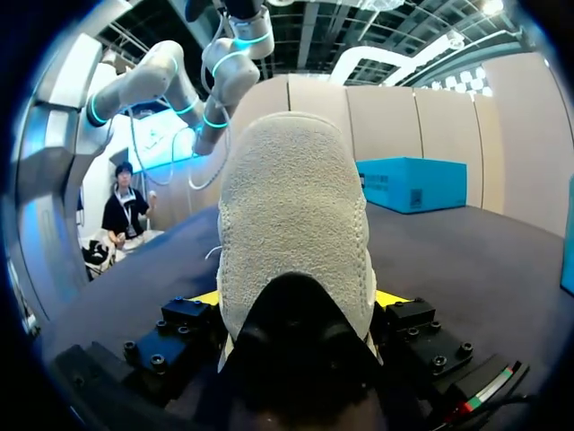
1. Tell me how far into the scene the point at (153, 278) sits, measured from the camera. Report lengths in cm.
Approx. 19 cm.
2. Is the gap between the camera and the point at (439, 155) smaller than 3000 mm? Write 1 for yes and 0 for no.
1
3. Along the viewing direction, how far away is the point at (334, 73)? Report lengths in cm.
Approx. 365 cm.
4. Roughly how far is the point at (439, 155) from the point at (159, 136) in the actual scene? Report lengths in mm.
Approx. 3114 mm.
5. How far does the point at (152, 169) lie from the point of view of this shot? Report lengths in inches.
Approx. 65 in.
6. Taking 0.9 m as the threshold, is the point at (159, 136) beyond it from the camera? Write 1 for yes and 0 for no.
1
